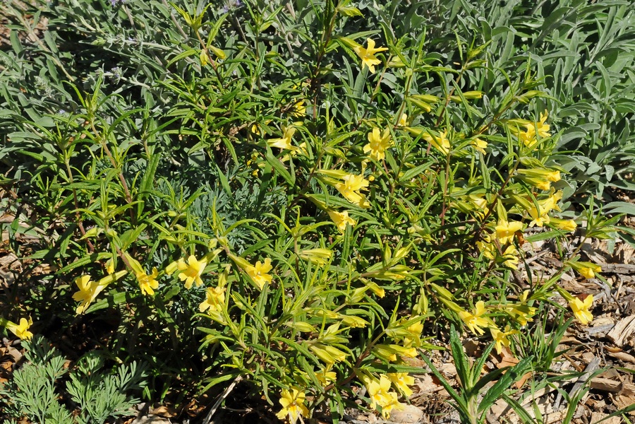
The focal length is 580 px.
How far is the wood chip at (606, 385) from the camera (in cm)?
303.7
